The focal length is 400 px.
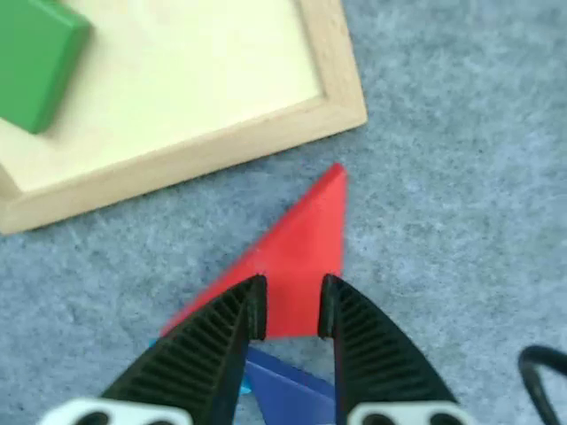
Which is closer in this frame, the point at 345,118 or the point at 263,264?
the point at 345,118

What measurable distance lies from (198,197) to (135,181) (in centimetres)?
2.1

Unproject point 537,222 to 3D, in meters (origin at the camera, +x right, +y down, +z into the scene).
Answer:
(0.083, 0.003, 0.137)

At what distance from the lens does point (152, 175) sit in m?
0.12

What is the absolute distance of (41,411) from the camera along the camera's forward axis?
189 mm

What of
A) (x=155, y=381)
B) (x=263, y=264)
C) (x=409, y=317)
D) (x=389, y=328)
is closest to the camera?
(x=155, y=381)

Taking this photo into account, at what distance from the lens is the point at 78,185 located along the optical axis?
0.12 meters

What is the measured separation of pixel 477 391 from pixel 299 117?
15.1cm

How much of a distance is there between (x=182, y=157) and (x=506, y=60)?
3.73 inches

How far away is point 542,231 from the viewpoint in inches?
5.44

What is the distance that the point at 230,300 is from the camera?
0.11 m

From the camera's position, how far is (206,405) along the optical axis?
0.252 feet

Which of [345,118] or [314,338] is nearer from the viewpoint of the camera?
[345,118]

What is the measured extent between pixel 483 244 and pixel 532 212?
19mm

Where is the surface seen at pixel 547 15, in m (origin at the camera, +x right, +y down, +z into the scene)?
(0.067, -0.052, 0.105)

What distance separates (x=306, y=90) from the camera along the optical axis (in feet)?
0.36

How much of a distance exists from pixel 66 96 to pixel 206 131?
0.04 meters

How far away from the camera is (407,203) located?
13.2cm

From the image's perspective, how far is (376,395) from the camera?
0.265ft

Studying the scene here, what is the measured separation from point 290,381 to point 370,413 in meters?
0.10

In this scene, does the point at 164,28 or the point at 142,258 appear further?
the point at 142,258

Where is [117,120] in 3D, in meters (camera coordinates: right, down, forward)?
(-0.051, -0.027, 0.117)

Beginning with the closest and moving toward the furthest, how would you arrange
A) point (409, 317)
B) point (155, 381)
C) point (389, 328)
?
point (155, 381) < point (389, 328) < point (409, 317)
